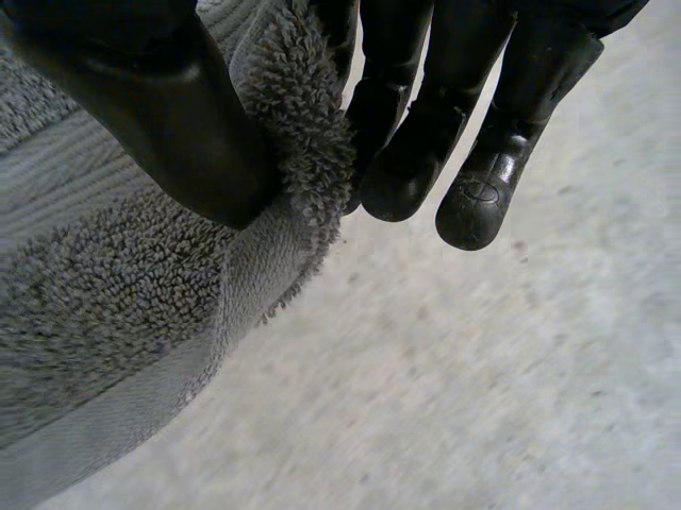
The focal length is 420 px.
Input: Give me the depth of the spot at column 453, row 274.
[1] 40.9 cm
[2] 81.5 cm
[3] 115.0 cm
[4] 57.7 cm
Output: [4] 57.7 cm
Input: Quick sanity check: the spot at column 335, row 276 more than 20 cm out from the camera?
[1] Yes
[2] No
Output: [1] Yes
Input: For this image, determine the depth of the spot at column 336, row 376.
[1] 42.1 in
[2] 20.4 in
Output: [2] 20.4 in
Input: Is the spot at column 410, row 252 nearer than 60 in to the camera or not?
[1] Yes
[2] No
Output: [1] Yes
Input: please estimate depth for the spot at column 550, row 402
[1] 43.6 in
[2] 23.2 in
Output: [2] 23.2 in
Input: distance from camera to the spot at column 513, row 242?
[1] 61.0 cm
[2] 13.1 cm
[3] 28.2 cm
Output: [1] 61.0 cm
